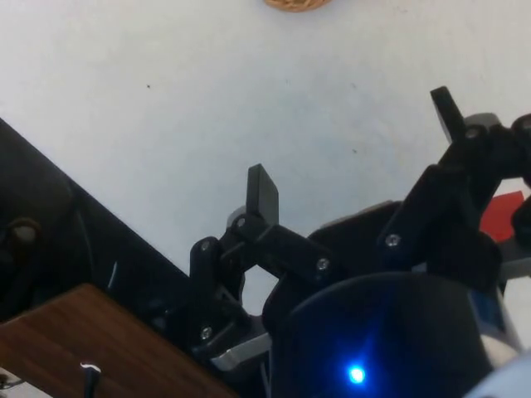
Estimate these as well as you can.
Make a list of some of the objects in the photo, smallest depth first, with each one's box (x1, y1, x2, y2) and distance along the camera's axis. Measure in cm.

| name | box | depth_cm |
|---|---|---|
| red object | [480, 192, 524, 242] | 47.9 |
| brown wooden board | [0, 284, 236, 398] | 91.9 |

